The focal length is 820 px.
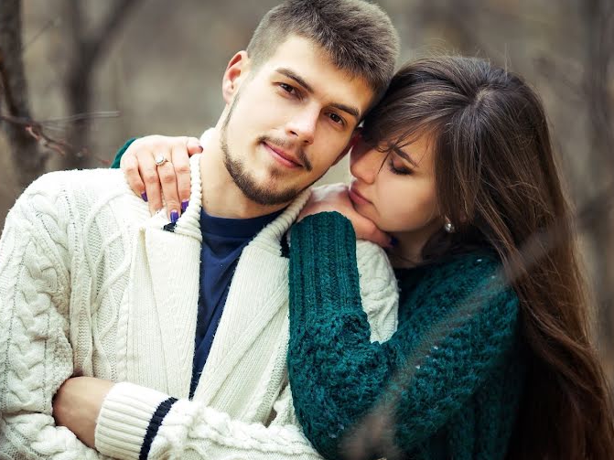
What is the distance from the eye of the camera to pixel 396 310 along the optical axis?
2.53 metres

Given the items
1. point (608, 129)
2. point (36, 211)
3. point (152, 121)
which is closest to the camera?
point (36, 211)

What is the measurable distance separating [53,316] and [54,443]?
327 millimetres

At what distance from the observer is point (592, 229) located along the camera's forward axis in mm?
4139

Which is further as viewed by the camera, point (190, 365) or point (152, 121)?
point (152, 121)

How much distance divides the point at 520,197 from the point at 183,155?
3.47ft

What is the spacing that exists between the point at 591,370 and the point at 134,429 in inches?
57.3

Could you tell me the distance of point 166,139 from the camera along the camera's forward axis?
256cm

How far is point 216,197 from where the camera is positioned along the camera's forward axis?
8.13 ft

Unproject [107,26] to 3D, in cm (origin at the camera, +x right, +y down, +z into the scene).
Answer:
(-96, -98, 391)

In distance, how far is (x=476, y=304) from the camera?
7.57 feet

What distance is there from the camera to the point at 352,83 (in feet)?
8.04

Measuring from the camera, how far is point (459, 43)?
5.66 metres

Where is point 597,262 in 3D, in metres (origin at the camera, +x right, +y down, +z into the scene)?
(1.49, 0.17, 4.29)

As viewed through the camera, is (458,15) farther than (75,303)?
Yes

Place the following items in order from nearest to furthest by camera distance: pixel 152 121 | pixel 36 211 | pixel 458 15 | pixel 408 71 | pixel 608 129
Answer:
pixel 36 211 → pixel 408 71 → pixel 608 129 → pixel 458 15 → pixel 152 121

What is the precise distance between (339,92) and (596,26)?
7.93 ft

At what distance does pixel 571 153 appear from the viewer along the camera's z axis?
6.12 metres

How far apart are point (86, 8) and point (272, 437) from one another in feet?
11.7

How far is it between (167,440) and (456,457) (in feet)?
3.11

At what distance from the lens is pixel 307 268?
7.81 feet

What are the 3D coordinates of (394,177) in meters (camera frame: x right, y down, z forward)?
(0.27, -0.16, 2.53)

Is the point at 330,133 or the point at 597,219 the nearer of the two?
the point at 330,133
